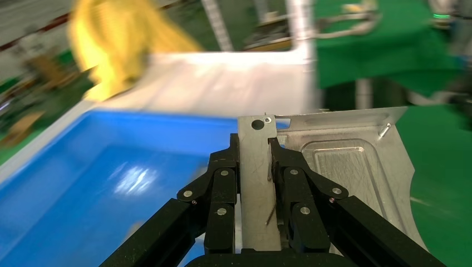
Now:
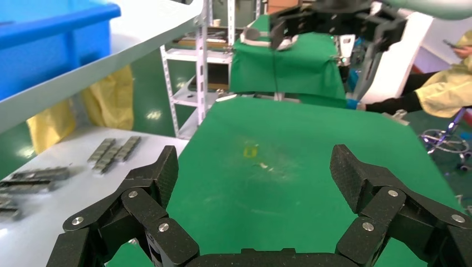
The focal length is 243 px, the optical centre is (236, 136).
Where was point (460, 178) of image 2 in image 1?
out of view
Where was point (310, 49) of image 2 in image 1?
[396, 22]
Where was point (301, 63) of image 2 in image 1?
[389, 41]
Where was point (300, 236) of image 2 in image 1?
out of view
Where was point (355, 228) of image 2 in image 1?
on the gripper
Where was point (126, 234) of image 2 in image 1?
on the gripper
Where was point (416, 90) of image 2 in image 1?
out of view
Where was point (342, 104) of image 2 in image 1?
[451, 74]
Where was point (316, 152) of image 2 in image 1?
out of view
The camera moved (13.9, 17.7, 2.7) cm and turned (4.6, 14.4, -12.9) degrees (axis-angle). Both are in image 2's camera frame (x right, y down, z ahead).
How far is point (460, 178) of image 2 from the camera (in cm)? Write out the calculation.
Same point in image 1: out of view, so can't triangulate
Estimated depth ≈ 164.4 cm
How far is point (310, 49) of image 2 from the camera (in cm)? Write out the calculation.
Same point in image 1: (396, 22)
Lens distortion: small
Corrected for the turn = (396, 22) rotated by (-4.6, -14.4, 12.9) degrees = (332, 83)
Disparity in y = 83 − 49 = 34 px
Pixels from centre = 83 − 136 = -53 px
Depth = (focal length × move down − pixels from centre × move ahead) / disparity = (243 × 17.7 − (-53) × 2.7) / 34 = (4301.1 − (-143.1)) / 34 = 4444.2 / 34 = 130.7 cm
